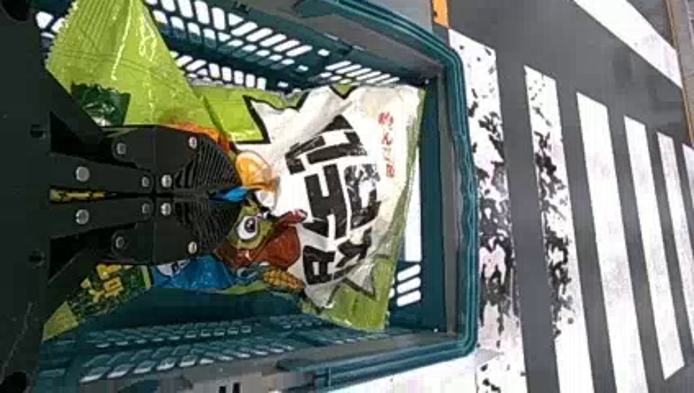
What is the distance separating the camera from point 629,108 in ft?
10.786

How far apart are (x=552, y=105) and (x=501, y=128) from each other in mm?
695

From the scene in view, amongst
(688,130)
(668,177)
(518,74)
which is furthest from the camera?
(688,130)

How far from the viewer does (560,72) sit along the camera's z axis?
8.258ft

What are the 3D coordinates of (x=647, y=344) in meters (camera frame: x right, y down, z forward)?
(2.337, 1.169, 2.741)

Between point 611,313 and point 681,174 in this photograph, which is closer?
point 611,313

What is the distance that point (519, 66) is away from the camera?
2185 mm

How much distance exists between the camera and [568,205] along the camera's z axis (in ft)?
7.554

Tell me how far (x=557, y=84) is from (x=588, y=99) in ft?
1.696

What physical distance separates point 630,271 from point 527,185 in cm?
153.2

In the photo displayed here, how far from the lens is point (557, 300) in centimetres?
205.9

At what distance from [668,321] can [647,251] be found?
0.661 meters

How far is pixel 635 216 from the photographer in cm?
298.9

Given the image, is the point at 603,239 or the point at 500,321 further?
the point at 603,239

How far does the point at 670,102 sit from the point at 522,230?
151.97 inches

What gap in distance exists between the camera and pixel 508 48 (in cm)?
213.8

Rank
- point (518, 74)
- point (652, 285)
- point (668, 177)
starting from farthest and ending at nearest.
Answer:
point (668, 177) > point (652, 285) > point (518, 74)

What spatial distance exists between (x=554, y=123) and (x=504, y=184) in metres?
0.809

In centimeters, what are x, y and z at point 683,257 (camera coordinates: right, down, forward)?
(343.0, 64.5, 359.4)

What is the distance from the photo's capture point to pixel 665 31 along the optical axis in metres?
4.460

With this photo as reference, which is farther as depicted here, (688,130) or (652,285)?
(688,130)

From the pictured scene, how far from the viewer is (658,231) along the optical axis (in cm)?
328.8

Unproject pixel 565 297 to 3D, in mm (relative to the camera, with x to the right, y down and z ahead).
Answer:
(1315, 618, 2122)
